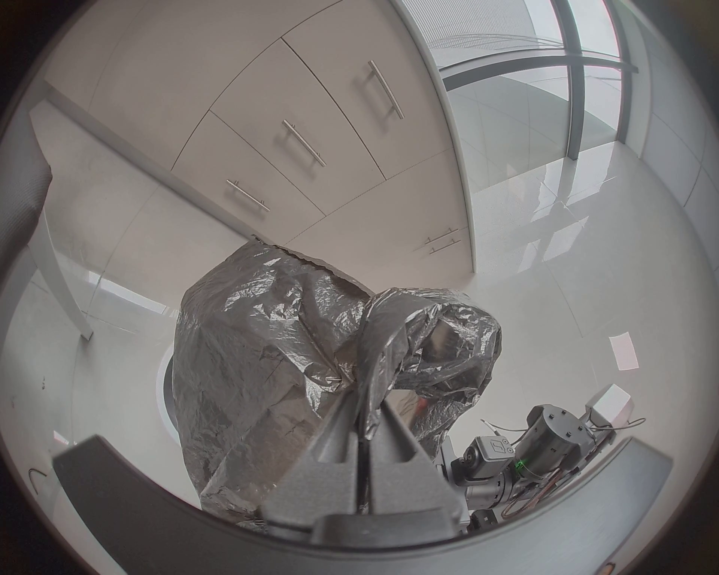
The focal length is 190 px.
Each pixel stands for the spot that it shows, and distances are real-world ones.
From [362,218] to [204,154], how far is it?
1.691 ft

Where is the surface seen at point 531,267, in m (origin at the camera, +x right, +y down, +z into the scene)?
(0.967, -0.118, 0.865)

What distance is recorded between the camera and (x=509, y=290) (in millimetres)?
899

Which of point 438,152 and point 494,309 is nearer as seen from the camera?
point 438,152

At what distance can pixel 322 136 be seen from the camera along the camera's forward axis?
0.394 metres

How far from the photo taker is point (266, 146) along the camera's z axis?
387mm

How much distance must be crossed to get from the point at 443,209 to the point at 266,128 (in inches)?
23.92

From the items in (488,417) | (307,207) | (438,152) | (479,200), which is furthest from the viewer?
(479,200)

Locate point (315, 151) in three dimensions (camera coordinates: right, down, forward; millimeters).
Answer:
(-111, -349, 424)

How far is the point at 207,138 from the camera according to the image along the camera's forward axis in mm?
322

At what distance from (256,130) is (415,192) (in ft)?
1.592

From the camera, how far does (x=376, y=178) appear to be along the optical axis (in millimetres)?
516

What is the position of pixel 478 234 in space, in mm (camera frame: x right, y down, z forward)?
(769, -344, 1110)

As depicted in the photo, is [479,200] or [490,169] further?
[479,200]

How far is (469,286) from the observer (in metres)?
1.035

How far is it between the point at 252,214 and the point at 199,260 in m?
0.224

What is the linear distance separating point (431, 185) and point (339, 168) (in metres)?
0.293

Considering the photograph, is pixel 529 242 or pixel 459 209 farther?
pixel 529 242

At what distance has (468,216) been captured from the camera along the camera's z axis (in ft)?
2.222

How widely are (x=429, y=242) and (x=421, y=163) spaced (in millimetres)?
372

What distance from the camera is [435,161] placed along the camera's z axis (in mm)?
479

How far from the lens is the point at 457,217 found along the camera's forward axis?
0.681 meters

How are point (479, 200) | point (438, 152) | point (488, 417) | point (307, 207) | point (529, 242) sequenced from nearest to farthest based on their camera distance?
point (438, 152)
point (307, 207)
point (488, 417)
point (529, 242)
point (479, 200)
